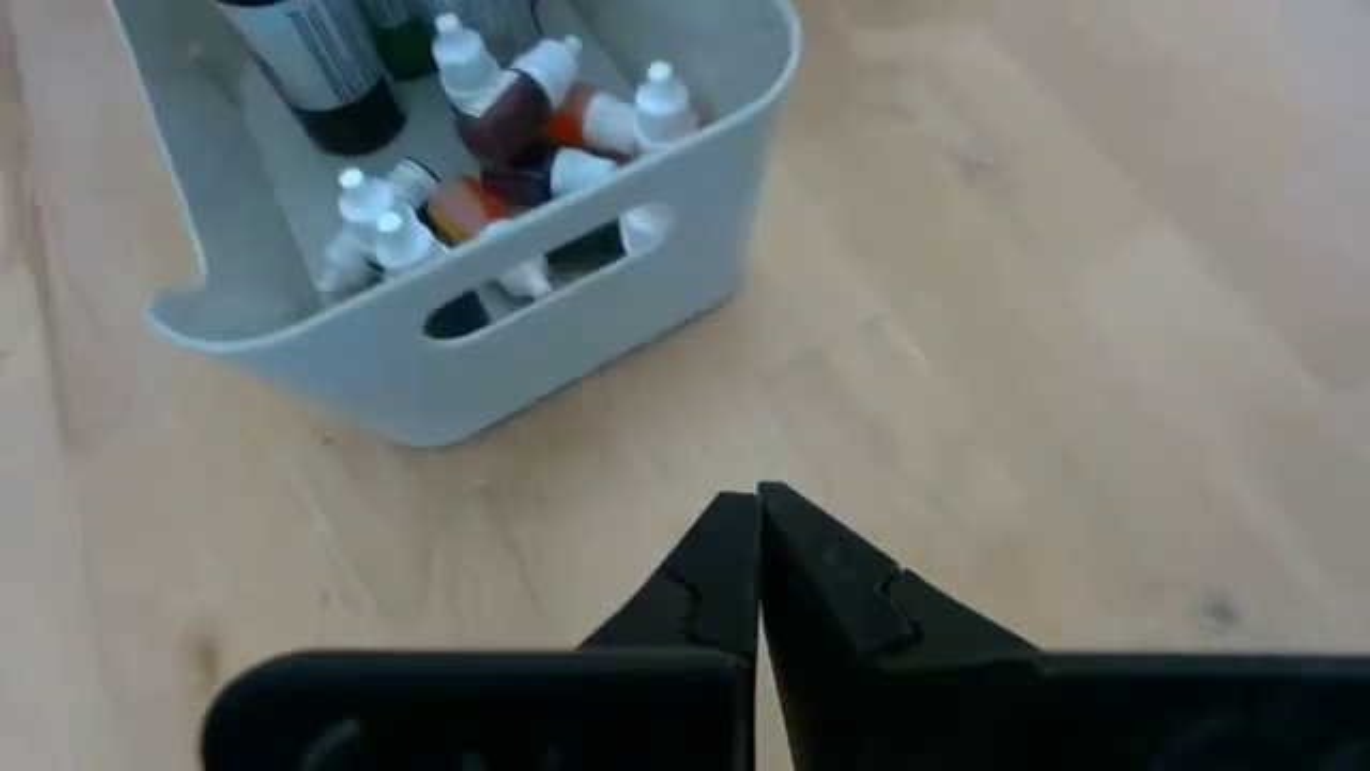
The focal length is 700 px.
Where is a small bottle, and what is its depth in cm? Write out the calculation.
Pixel: (549, 172)
Endpoints: (492, 190), (591, 155)
Apparent size = √((591 − 492)² + (190 − 155)²) = 105 px
Physical size ≈ 3.1 cm
Distance from the camera = focal length × physical size ÷ apparent size = 700 × 3.1 ÷ 105 = 20.7 cm
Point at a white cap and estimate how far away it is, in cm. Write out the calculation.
Pixel: (668, 121)
Endpoints: (636, 111), (687, 96)
Apparent size = √((687 − 636)² + (111 − 96)²) = 53 px
Physical size ≈ 1.4 cm
Distance from the camera = focal length × physical size ÷ apparent size = 700 × 1.4 ÷ 53 = 18.5 cm
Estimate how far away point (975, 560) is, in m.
0.178
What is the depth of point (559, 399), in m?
0.201
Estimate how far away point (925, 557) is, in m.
0.179
